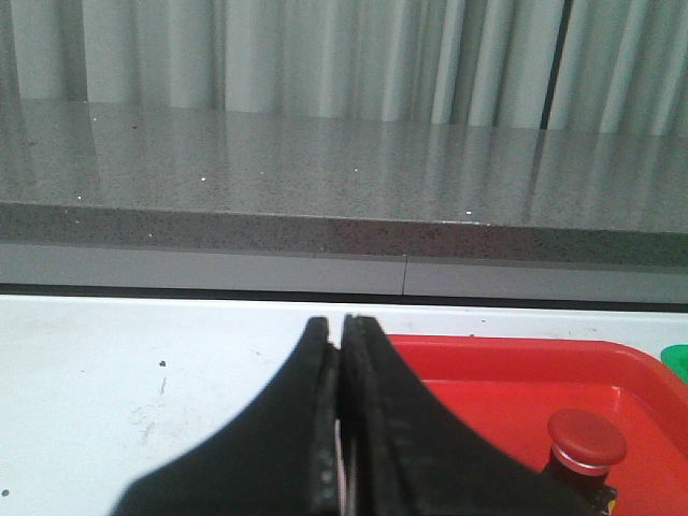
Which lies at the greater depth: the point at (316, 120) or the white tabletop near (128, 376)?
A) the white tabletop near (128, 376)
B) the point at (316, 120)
B)
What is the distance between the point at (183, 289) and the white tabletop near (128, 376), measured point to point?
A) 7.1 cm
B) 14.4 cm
B)
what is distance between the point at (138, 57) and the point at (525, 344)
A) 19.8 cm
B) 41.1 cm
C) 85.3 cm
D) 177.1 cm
C)
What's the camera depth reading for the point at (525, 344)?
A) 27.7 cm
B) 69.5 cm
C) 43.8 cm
C)
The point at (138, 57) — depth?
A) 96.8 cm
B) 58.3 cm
A)
